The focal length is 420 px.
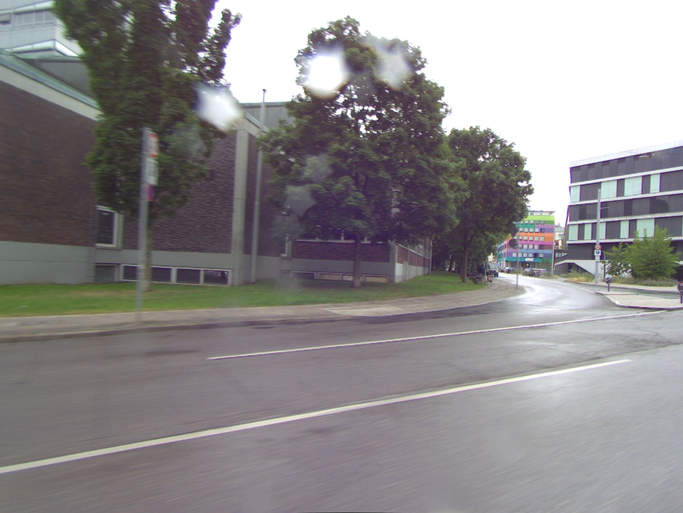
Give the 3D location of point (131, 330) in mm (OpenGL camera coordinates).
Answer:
(-4679, -1587, -9470)

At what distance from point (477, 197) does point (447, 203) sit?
32.5 feet

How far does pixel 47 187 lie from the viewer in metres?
19.3

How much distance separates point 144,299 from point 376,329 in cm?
783

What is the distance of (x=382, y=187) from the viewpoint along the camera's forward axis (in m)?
17.7

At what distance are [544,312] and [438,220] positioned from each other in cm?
751

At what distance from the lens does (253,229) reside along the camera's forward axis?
2219cm

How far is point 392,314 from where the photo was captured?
1327 centimetres

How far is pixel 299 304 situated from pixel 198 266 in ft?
33.4

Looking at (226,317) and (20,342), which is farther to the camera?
(226,317)

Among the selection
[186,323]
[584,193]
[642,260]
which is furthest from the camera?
[584,193]

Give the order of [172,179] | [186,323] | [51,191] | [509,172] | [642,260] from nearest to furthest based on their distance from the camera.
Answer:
[186,323]
[172,179]
[51,191]
[509,172]
[642,260]

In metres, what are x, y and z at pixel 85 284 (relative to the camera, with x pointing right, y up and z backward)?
(-10.82, -1.16, -18.00)

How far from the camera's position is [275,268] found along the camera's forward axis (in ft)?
86.3

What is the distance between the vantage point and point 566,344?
26.9 ft

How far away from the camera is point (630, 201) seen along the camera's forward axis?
71732mm

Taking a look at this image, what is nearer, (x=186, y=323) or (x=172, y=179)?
(x=186, y=323)

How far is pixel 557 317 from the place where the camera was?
12639 mm

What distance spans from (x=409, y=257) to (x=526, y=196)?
10.5 metres

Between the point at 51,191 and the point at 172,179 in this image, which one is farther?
the point at 51,191

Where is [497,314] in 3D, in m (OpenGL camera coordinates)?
(4.94, -1.75, -13.15)

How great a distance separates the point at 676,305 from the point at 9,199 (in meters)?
27.5

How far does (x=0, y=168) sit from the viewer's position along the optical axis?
17278mm
